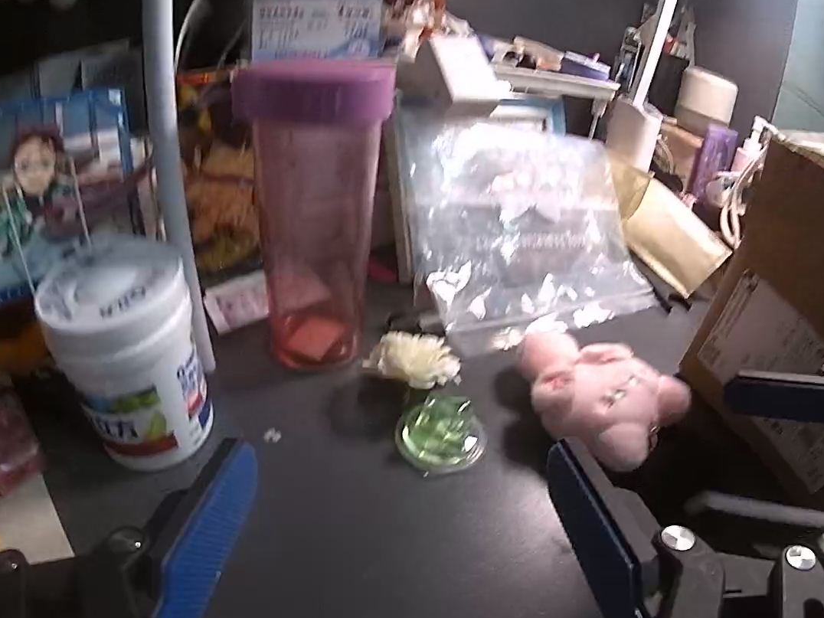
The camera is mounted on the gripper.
1. is the white rack pole @ <168, 54> left or right of the white flower @ <416, 357> in this picture?
left
2. the spot where the white flower @ <416, 357> is: what camera-relative move (left/right, up/down, forward/back) gets the dark worktop @ <374, 575> there? (Unit: cm) Use signs: + is right and down and forward.
(1.9, -8.9, 6.6)
3. In this gripper camera view, is the white flower @ <416, 357> narrow enough to fit between fingers that open to 2 centimeters? Write 1 for yes and 0 for no.
0
4. With the white flower @ <416, 357> as the destination, does the white rack pole @ <168, 54> travel closer to the camera or farther from the camera?
farther
5. For the white flower @ <416, 357> to reach the white rack pole @ <168, 54>, which vertical direction in the image does it need to move?
up
